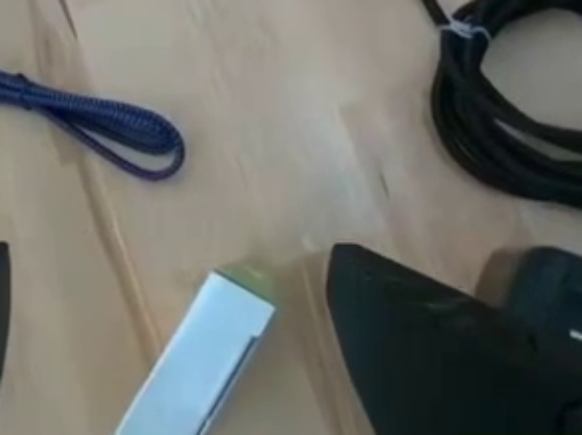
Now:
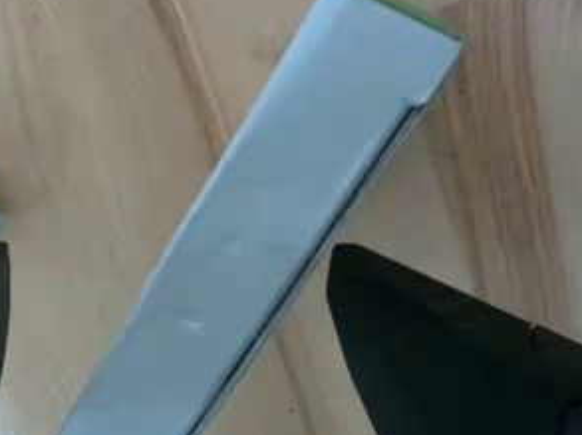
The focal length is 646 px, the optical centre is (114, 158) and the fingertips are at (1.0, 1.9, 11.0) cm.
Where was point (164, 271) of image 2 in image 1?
[126, 427]
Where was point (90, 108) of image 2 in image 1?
[51, 319]
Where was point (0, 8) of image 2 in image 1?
out of view
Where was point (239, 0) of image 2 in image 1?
[166, 242]
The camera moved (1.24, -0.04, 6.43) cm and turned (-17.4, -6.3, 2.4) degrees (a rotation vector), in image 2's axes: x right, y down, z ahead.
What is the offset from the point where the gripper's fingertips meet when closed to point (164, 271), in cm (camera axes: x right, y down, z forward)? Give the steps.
Match in image 1: (126, 427)
Lens distortion: small
Corrected for the turn = (126, 427) rotated by (17.4, 6.3, -2.4) degrees = (201, 216)
Disparity in y = 216 - 271 = -55 px
Pixels from centre = 216 - 158 = 58 px
Depth = (focal length × move down - pixels from centre × move ahead) / disparity = (646 × (-0.04) - 58 × 6.43) / (-55) = (-25.84 - 372.94) / (-55) = -398.78 / (-55) = 7.3 cm
Right of the camera = (x - centre x) × depth / focal length = (164 - 114) × 7.3 / 646 = 0.6 cm
Down from the camera = (y - centre y) × depth / focal length = (271 - 158) × 7.3 / 646 = 1.3 cm
Offset = (right, down, depth) - fingertips = (0.6, 1.3, 7.3) - (1.0, 1.9, 11.0) = (-0.4, -0.6, -3.7) cm
Between the fingers? no
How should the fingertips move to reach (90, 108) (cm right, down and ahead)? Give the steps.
Match in image 1: (51, 319)
Lens distortion: small
Corrected for the turn = (51, 319) rotated by (17.4, 6.3, -2.4) degrees = (126, 120)
Disparity in x = 126 - 90 = 36 px
Pixels from centre = 126 - 114 = 12 px
Depth = (focal length × move right - pixels from centre × move ahead) / disparity = (646 × 1.24 - 12 × 6.43) / 36 = (801.04 - 77.16) / 36 = 723.88 / 36 = 20.1 cm
Right of the camera = (x - centre x) × depth / focal length = (90 - 114) × 20.1 / 646 = -0.7 cm
Down from the camera = (y - centre y) × depth / focal length = (108 - 158) × 20.1 / 646 = -1.6 cm
Offset = (right, down, depth) - fingertips = (-0.7, -1.6, 20.1) - (1.0, 1.9, 11.0) = (-1.7, -3.5, 9.1) cm
Between the fingers? no
